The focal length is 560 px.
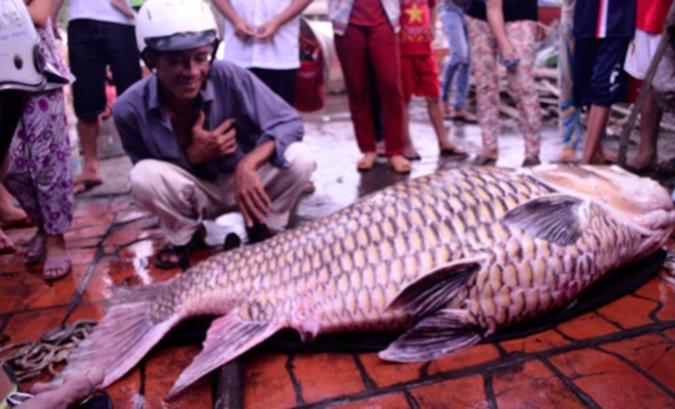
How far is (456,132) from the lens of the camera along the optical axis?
6344 millimetres

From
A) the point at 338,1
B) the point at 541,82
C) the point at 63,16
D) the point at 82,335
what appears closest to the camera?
the point at 82,335

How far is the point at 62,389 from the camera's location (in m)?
1.56

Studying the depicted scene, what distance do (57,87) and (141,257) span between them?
107 centimetres

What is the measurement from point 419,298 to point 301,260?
478 millimetres

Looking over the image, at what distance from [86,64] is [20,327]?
2433 mm

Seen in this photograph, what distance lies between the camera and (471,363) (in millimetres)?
2035

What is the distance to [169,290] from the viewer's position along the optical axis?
2.36 meters

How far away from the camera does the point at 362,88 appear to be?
4641 mm

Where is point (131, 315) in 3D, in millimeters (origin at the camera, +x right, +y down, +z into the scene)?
(-871, 467, 2375)

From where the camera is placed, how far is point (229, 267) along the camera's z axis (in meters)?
2.28

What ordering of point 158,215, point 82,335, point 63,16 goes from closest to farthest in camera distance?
point 82,335 → point 158,215 → point 63,16

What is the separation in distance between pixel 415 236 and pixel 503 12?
2.86m

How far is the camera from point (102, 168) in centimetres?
567

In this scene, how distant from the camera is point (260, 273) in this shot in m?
2.22

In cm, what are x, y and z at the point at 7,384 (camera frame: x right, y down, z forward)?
(-100, 54, 171)

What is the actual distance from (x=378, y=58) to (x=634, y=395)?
3273 mm

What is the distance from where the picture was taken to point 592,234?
2.18 m

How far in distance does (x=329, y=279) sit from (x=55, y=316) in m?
1.47

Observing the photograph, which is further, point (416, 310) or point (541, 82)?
point (541, 82)

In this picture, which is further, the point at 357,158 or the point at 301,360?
the point at 357,158

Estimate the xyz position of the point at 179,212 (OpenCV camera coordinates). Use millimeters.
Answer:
(-895, 48, 3178)

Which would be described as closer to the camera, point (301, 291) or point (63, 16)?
point (301, 291)
